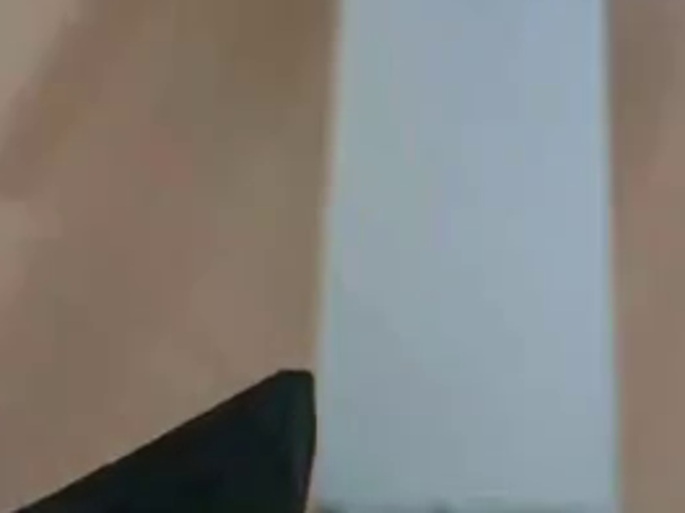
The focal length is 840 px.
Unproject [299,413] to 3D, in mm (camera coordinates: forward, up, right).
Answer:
(100, -18, -5)

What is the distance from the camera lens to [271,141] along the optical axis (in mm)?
202

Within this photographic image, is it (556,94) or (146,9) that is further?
(146,9)

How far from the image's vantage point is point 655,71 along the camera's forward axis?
20.3 centimetres

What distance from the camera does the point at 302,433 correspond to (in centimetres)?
10.2

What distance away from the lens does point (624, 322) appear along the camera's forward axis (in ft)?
0.611

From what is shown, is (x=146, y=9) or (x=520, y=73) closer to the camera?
(x=520, y=73)

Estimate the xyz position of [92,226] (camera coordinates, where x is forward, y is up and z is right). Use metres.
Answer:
(0.198, 0.007, -0.056)

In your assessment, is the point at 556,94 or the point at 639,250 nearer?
the point at 556,94

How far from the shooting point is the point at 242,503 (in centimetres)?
8.4

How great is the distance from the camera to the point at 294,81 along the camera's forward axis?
206mm

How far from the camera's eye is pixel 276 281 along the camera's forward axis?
192mm

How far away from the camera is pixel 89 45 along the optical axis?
21.0 centimetres

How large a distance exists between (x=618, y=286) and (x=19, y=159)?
0.463 feet

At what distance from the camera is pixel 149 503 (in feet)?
0.236

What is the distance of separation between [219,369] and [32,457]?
0.138 feet

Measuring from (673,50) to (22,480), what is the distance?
0.593 feet

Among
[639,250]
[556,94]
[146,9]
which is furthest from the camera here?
[146,9]

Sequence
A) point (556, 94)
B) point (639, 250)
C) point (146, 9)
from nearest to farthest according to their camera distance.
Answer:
point (556, 94), point (639, 250), point (146, 9)

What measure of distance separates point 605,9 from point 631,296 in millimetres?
76

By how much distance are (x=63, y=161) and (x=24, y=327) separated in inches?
1.54

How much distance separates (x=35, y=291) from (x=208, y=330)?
0.129ft

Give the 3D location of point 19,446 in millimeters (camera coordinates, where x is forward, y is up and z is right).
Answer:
(185, -40, -67)
